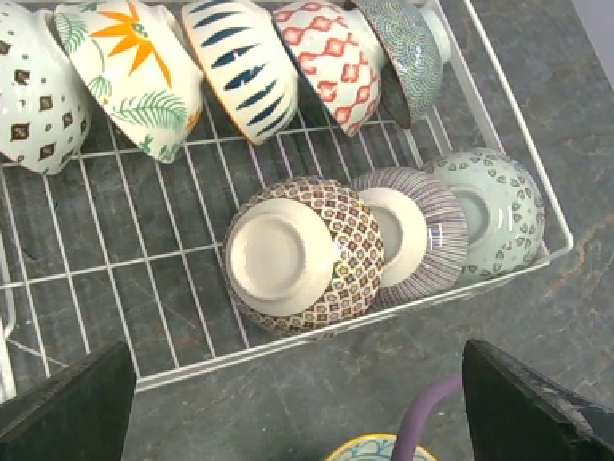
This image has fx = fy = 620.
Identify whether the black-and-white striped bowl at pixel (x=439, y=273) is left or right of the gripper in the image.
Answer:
right
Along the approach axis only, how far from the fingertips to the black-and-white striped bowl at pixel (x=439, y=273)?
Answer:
19.7 cm
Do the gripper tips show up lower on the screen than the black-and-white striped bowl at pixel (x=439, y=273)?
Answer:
yes
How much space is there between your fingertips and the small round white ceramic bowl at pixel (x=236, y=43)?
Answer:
31.5 cm
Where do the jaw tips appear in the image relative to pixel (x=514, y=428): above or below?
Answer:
above
